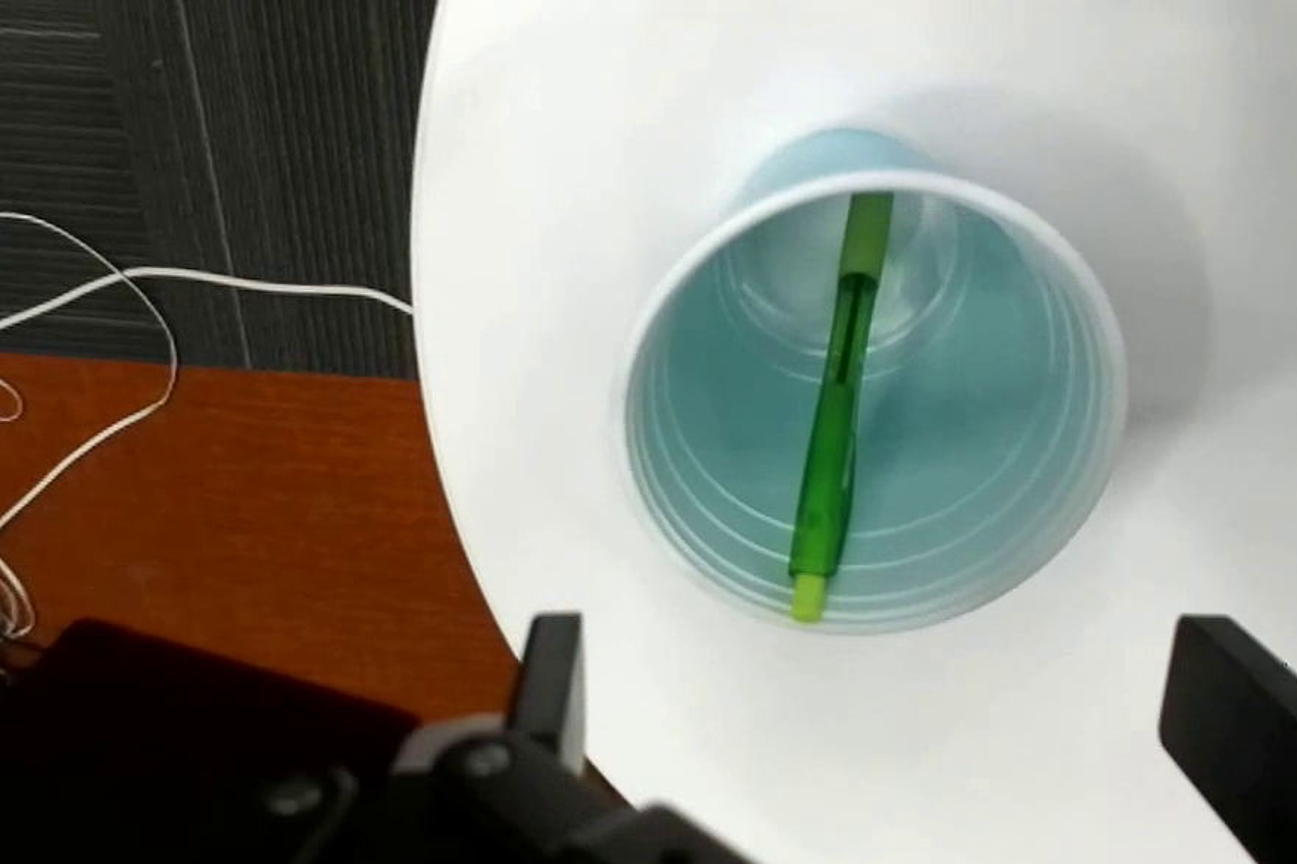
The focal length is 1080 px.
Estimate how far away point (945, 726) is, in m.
0.39
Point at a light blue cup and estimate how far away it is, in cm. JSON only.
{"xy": [990, 421], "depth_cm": 24.8}
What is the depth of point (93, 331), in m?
1.09
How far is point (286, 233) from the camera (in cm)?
100.8
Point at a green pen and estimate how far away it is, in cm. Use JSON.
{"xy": [826, 490], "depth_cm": 23.6}
